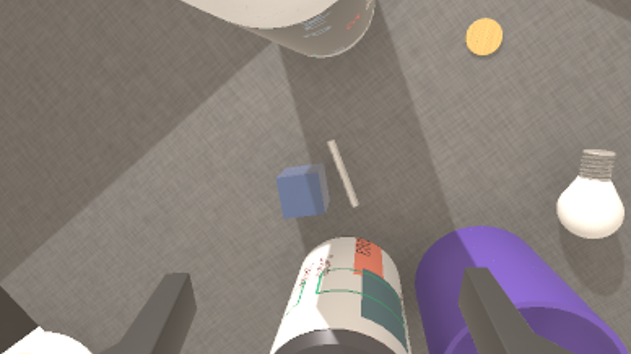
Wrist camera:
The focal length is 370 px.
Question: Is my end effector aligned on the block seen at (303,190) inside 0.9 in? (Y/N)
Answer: N

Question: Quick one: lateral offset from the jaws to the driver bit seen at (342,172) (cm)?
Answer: right: 1.1 cm

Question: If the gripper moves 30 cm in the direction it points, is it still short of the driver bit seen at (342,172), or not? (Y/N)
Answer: N

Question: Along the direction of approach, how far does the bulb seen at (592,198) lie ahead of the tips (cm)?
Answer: 11.1 cm

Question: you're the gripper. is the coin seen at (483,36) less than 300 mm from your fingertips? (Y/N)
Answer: Y

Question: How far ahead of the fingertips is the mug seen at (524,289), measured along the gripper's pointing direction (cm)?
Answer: 6.0 cm

